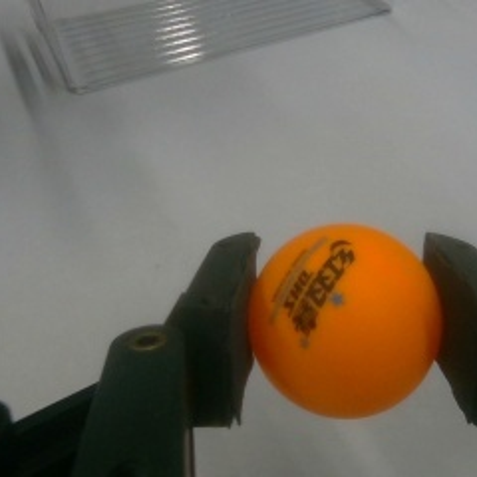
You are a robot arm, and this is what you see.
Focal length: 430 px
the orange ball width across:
3.7 centimetres
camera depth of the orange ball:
7.4 centimetres
